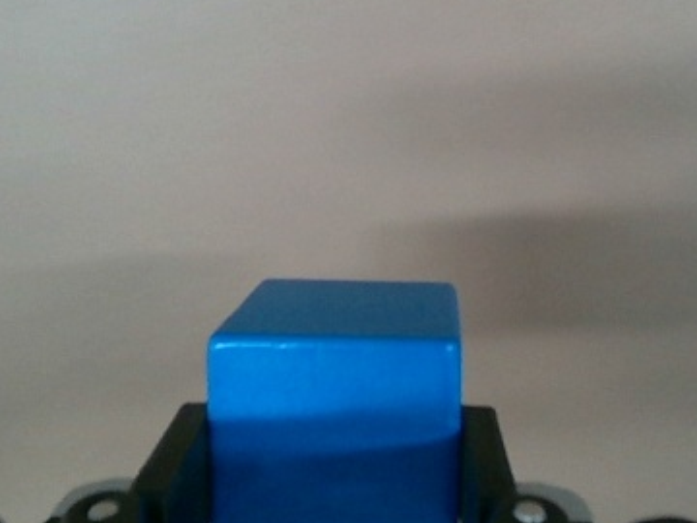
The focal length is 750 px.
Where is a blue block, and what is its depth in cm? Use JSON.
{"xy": [335, 429], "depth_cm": 14.3}
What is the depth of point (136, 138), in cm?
30.1
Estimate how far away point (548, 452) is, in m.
0.326
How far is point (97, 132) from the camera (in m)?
0.300
